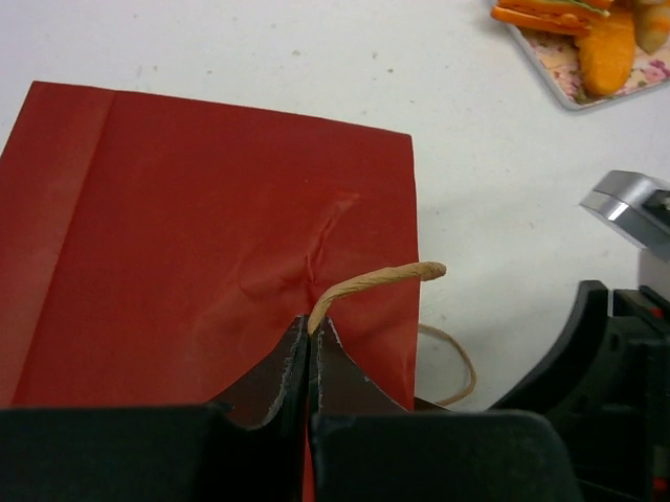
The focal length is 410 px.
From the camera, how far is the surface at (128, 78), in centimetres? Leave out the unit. 41.2
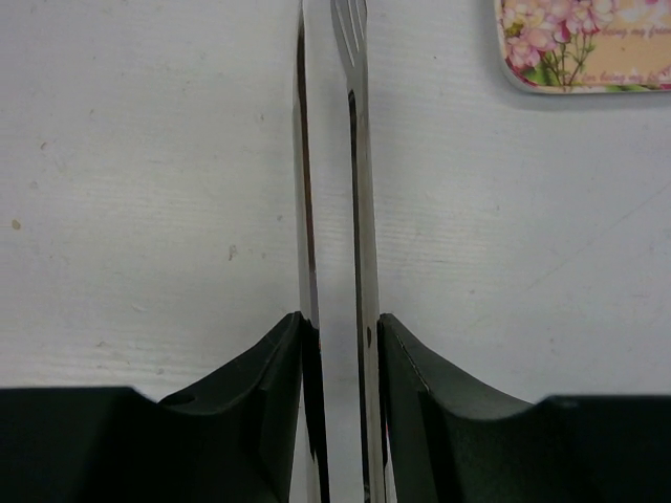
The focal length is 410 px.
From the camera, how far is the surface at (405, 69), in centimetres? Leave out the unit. 20.2
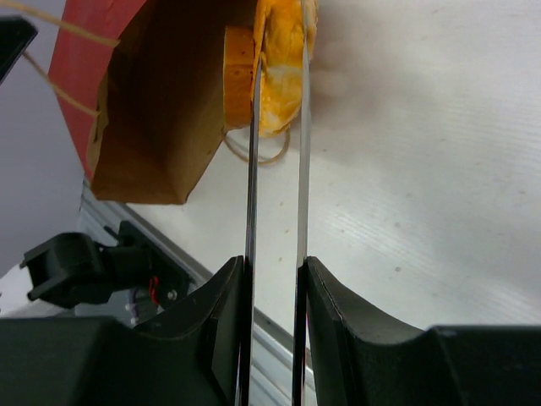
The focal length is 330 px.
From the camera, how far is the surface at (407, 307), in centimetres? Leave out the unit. 26.0
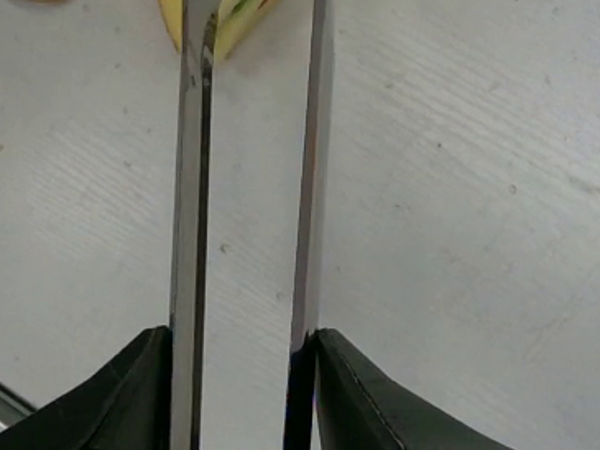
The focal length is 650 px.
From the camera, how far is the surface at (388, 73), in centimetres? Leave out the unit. 27.2
